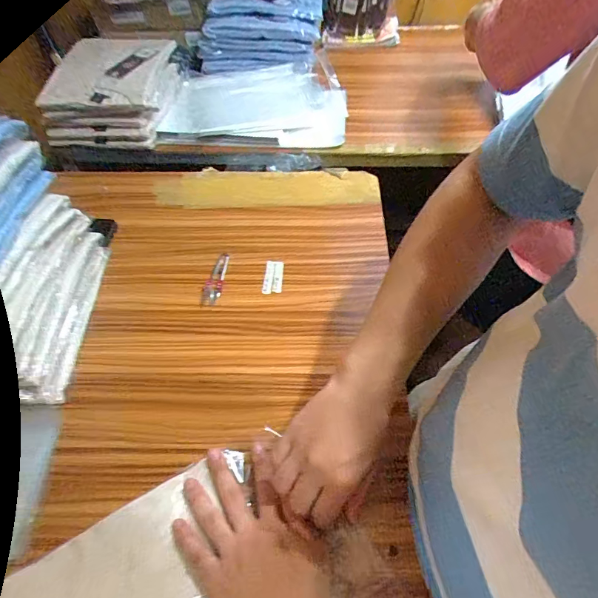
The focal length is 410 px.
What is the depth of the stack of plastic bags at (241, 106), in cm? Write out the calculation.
Opposite edges: (165, 114), (348, 114)
Real size: about 40.6 cm
Size in pixels = 348 - 165 = 183 px
Depth = focal length * real size / size in pixels = 410 * 40.6 / 183 = 91.0 cm
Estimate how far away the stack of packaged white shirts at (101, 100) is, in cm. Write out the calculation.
Opposite edges: (38, 95), (175, 94)
Real size: about 29.2 cm
Size in pixels = sqrt((175 - 38)^2 + (95 - 94)^2) = 137 px
Depth = focal length * real size / size in pixels = 410 * 29.2 / 137 = 87.4 cm
